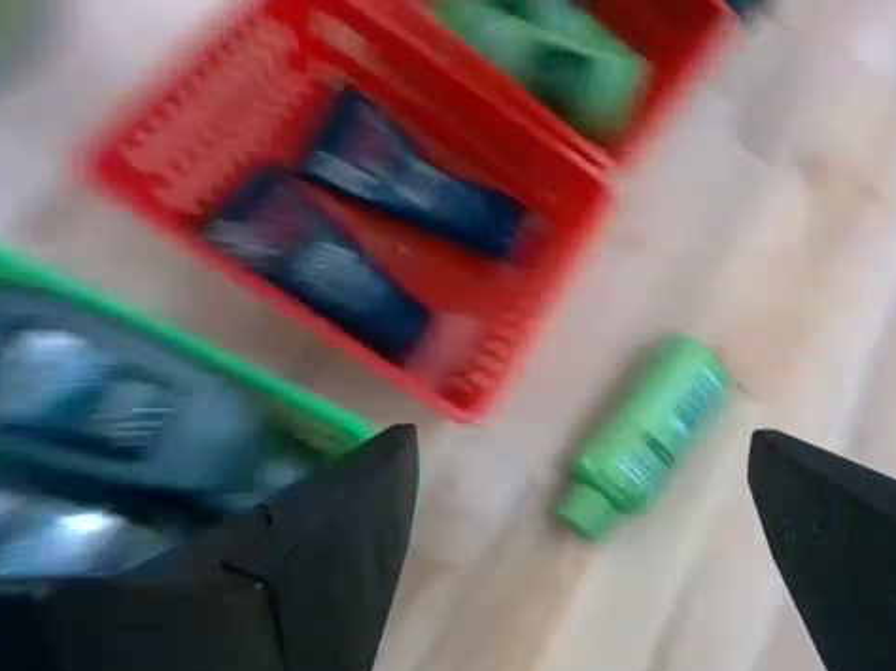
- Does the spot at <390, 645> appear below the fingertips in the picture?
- Yes.
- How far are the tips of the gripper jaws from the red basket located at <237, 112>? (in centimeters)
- 20.3 centimeters.
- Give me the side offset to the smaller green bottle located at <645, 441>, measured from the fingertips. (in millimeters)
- 37 millimeters right.
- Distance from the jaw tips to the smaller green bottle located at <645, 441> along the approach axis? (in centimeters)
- 12.9 centimeters.
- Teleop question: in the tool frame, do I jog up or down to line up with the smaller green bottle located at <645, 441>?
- Down.
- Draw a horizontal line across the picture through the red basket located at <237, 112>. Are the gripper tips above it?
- No.
